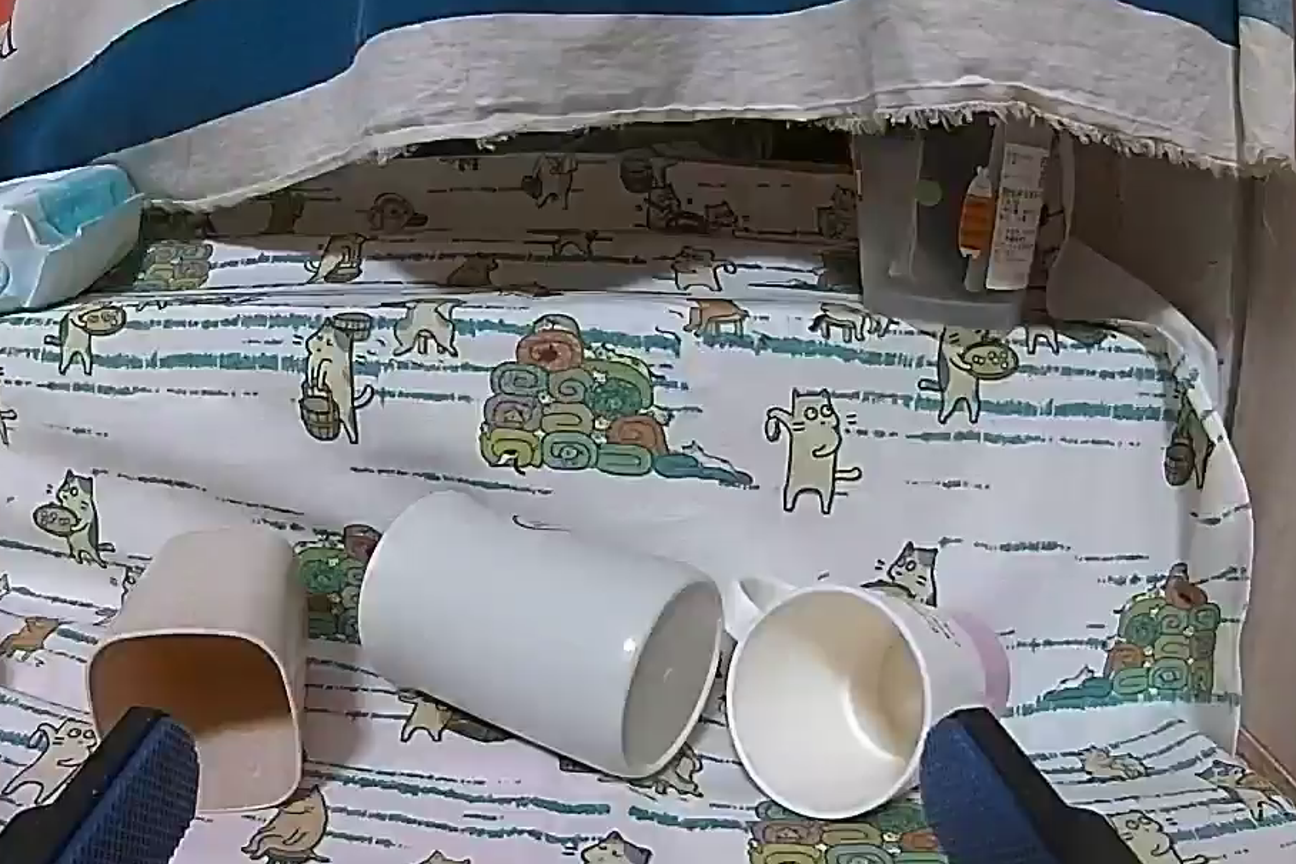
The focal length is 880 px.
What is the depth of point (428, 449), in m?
0.36
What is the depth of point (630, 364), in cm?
34.7
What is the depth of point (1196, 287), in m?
0.34
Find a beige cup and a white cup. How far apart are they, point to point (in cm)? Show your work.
Beige cup: pixel (176, 627), depth ≈ 24.8 cm
White cup: pixel (580, 646), depth ≈ 26.9 cm
Difference in the image plane ≈ 12.4 cm
Depth difference = 26.9 - 24.8 = 2.1 cm
Straight-line distance = √(difference in the image plane² + depth difference²) = √(12.4² + 2.1²) = 12.6 cm
